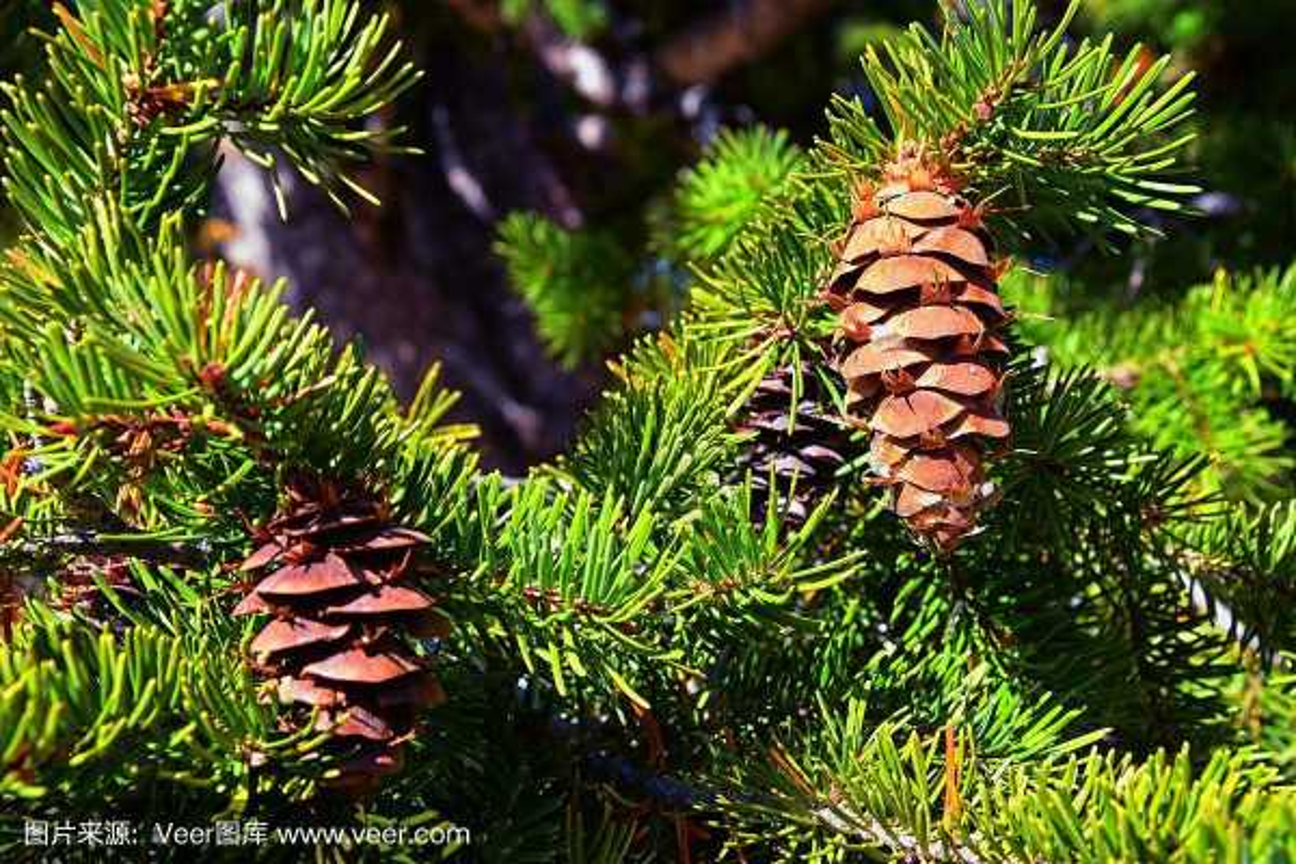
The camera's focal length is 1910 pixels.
<question>What width must the gripper clear to close on the hanging pine cone at (923,344)?</question>
<answer>26 millimeters</answer>
<question>Guess the length of the hanging pine cone at (923,344).</question>
<answer>64 millimeters</answer>
<question>Range to the hanging pine cone at (923,344)?</question>
<answer>309 millimeters</answer>
